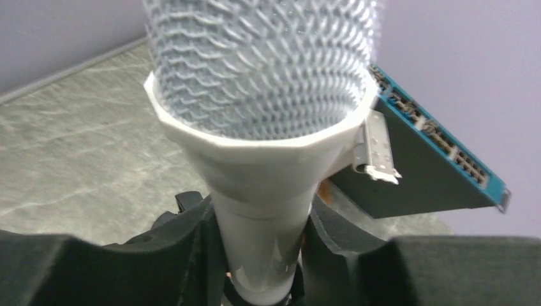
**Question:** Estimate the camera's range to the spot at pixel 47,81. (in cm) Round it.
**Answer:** 49

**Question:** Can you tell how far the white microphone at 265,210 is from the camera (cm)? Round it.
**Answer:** 9

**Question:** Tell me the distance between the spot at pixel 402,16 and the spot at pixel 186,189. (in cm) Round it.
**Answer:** 54

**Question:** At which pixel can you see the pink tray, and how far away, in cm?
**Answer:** pink tray not visible

